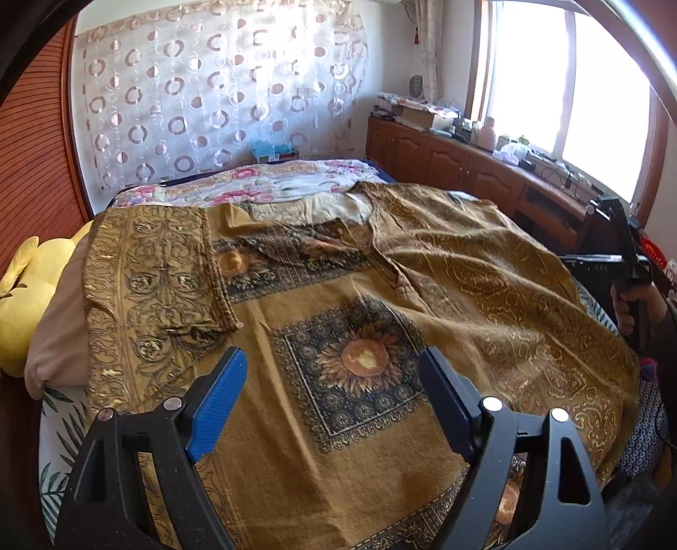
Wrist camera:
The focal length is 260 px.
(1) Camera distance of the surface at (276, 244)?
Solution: 25.5 centimetres
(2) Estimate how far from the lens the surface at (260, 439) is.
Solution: 12.9 centimetres
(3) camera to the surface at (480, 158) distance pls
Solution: 118.2 centimetres
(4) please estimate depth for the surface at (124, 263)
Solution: 17.1 centimetres
